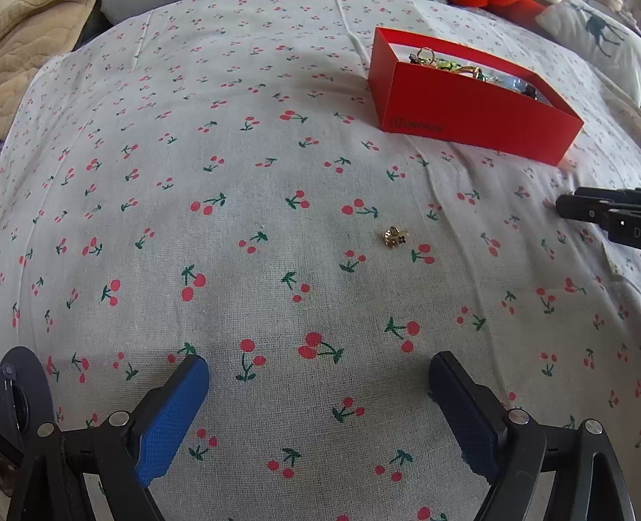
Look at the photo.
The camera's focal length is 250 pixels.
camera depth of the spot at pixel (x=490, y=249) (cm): 14.4
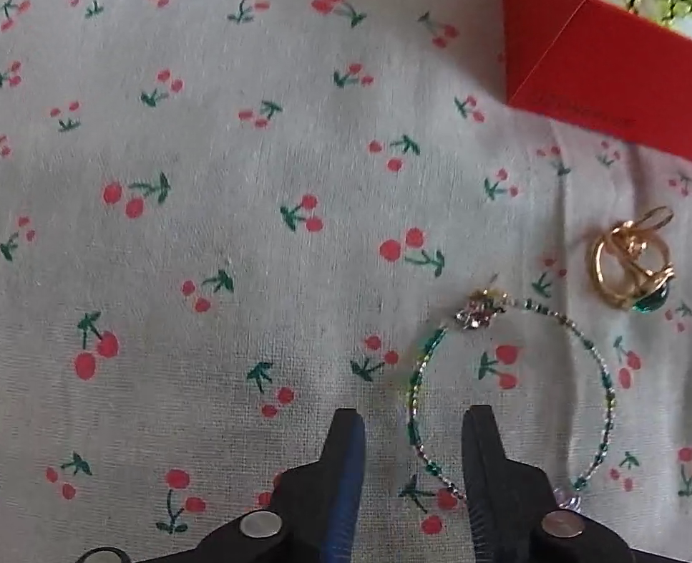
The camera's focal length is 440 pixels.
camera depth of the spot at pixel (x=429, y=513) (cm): 12.7
